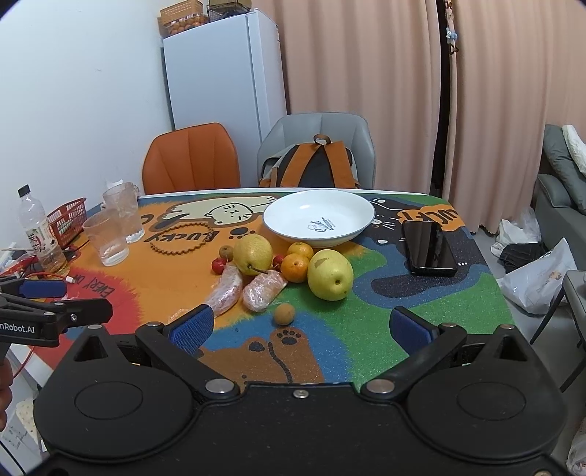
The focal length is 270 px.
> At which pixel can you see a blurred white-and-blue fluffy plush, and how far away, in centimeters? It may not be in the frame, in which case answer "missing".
missing
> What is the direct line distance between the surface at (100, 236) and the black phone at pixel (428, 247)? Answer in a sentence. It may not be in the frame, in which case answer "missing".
My estimate is 60.8 cm.
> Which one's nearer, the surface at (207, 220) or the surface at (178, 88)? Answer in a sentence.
The surface at (207, 220) is closer.
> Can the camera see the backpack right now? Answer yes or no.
Yes.
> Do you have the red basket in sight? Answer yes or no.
Yes.
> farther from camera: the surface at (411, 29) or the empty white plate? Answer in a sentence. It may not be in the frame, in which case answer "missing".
The surface at (411, 29) is farther.
